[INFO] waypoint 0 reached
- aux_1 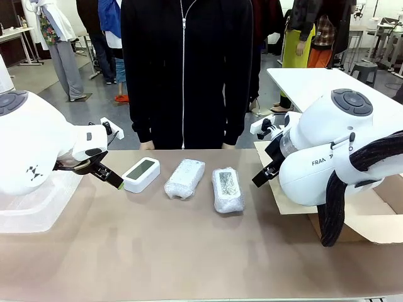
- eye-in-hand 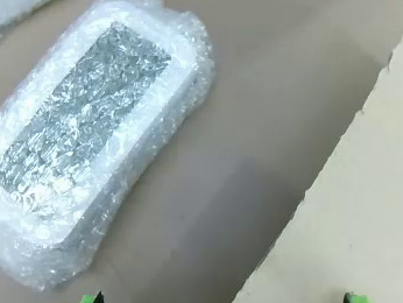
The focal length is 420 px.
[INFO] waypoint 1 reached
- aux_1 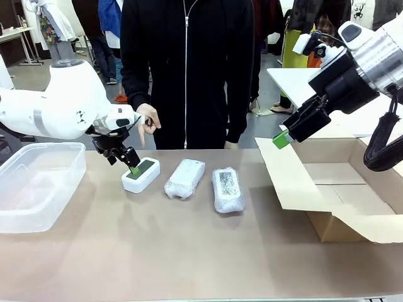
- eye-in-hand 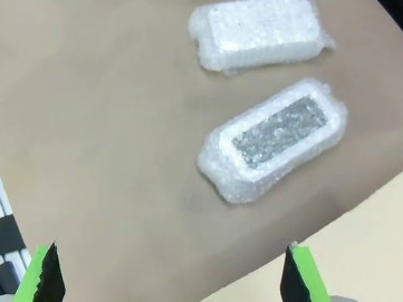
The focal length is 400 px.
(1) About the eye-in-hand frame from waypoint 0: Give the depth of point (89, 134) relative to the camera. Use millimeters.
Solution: It's 207 millimeters away.
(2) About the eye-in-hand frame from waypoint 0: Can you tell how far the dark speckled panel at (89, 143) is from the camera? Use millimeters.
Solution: Somewhere near 206 millimeters.
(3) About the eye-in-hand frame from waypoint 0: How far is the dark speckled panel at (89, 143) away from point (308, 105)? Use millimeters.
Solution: roughly 150 millimeters
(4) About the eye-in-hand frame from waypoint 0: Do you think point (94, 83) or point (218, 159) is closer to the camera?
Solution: Going with point (94, 83).
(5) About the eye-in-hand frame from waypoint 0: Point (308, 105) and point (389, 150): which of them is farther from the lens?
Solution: Farther: point (308, 105)
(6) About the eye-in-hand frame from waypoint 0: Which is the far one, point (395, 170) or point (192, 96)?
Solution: Point (192, 96) is farther.
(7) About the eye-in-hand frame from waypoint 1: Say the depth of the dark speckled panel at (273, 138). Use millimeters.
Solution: I'd say 435 millimeters.
